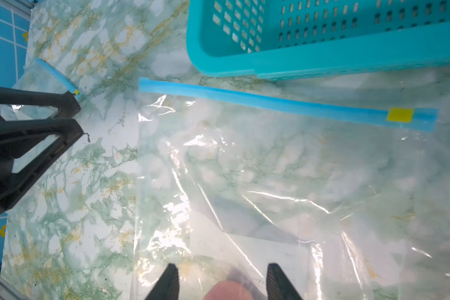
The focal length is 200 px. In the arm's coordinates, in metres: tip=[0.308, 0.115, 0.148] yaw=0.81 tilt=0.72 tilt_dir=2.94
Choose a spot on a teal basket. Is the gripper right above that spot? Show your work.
Teal basket: pixel (278, 33)
Where the gripper would land: (271, 227)
Error right in the picture: about 0.015 m
Error up in the picture: about 0.205 m
Picture right, in the arm's axes = (cos(yaw), sin(yaw)) = (cos(0.81), sin(0.81)) = (0.689, 0.724)
Picture up, in the arm's axes = (-sin(yaw), cos(yaw)) = (-0.724, 0.689)
Move = error right * picture right + error up * picture up = 0.015 * (0.689, 0.724) + 0.205 * (-0.724, 0.689) = (-0.138, 0.152) m
Goal = tip + move = (0.308, 0.115) + (-0.138, 0.152) = (0.170, 0.267) m
Distance to move = sqrt((-0.138)^2 + 0.152^2) = 0.205 m
Lined up (within 0.02 m)? 0.205 >= 0.02, so no
